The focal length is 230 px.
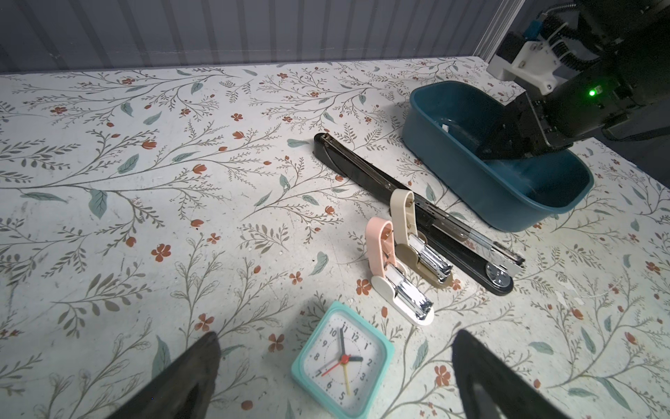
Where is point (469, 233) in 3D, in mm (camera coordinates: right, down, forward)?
(146, 25, 257)

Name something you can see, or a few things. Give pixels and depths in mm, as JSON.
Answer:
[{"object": "teal square alarm clock", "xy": [342, 360], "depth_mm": 176}]

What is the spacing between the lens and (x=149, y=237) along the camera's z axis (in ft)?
0.756

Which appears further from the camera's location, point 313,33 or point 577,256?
point 313,33

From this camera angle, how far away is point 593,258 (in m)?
0.315

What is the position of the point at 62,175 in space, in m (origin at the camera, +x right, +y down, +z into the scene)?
(-0.293, -0.035, 0.252)

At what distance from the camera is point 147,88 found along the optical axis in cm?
35.5

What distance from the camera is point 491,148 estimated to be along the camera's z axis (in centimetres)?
33.3

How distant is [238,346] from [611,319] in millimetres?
403

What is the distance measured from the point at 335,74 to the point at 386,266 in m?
0.403

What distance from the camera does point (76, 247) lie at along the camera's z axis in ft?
0.703

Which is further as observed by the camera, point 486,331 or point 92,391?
point 486,331

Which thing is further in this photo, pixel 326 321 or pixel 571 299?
pixel 571 299

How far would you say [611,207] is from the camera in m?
0.386

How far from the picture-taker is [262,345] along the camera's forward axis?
196 mm

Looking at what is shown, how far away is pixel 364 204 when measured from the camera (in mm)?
301

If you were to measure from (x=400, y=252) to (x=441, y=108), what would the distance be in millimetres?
295

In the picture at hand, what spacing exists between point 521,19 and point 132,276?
983mm
